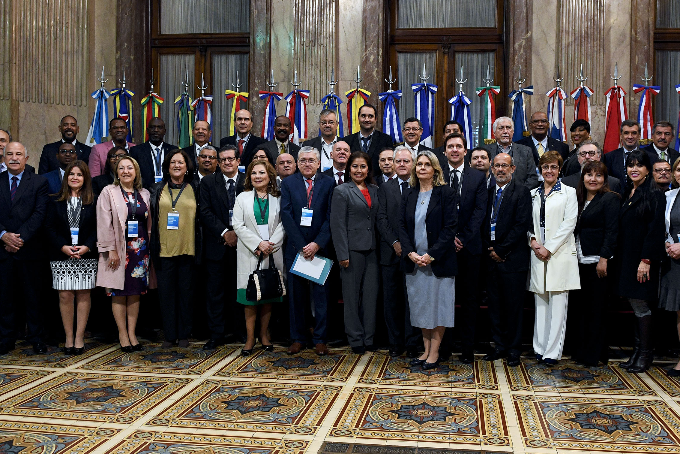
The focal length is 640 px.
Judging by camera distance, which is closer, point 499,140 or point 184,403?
point 184,403

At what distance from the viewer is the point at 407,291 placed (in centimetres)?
544

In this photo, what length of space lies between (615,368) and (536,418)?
1.65 metres

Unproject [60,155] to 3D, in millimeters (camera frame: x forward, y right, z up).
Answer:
(6755, -2876, 736)

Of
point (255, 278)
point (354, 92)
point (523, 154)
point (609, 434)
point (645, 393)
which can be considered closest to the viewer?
point (609, 434)

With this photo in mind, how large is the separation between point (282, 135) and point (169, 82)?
4157mm

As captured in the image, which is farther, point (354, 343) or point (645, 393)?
point (354, 343)

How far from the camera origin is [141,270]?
19.2 feet

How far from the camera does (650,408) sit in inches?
168

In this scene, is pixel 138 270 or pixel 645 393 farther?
pixel 138 270

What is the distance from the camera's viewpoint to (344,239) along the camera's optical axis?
18.7ft

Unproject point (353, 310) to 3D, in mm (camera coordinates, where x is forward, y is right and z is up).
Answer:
(5760, 125, -755)

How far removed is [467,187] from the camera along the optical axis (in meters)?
5.36

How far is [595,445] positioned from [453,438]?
0.81 m

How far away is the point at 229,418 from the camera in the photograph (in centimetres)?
409

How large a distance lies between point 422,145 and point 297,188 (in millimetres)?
1929

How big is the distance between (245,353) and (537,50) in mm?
6130

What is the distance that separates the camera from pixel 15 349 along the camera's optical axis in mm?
6022

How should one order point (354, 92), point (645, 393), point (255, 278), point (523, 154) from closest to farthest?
point (645, 393) → point (255, 278) → point (523, 154) → point (354, 92)

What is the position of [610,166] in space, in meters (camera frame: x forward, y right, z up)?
(6.71, 2.90, 0.65)

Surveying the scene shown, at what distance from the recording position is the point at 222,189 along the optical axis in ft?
19.8

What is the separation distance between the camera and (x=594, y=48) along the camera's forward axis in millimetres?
8797

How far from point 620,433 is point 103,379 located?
146 inches
